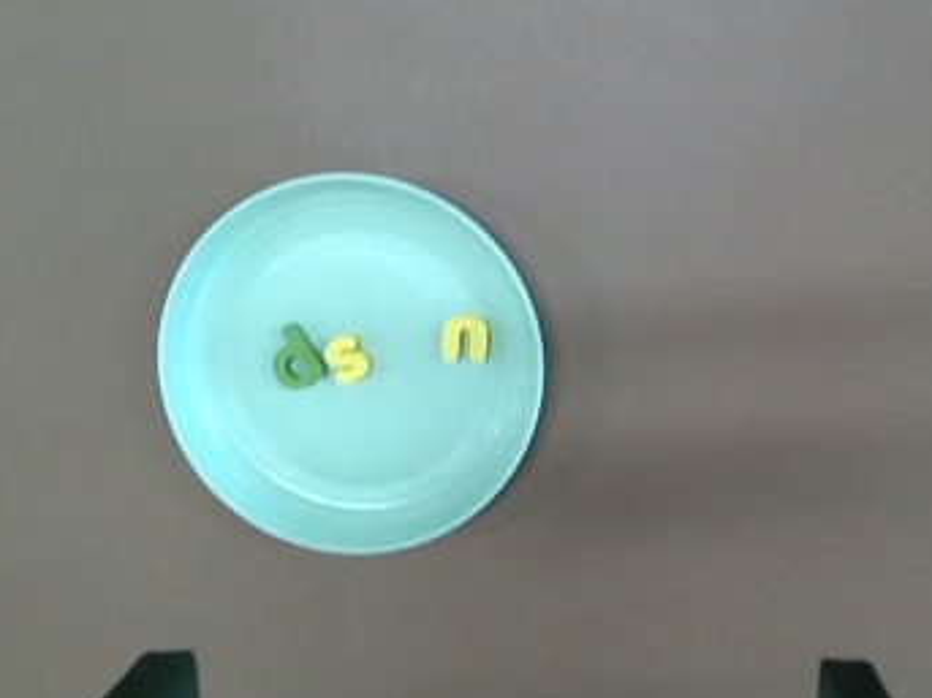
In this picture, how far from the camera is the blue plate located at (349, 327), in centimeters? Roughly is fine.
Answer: 55 centimeters
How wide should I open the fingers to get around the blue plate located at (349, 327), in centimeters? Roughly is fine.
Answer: 20 centimeters
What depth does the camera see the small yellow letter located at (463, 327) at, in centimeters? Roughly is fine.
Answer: 55 centimeters
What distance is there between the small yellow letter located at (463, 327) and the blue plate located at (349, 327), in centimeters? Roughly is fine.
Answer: 6 centimeters
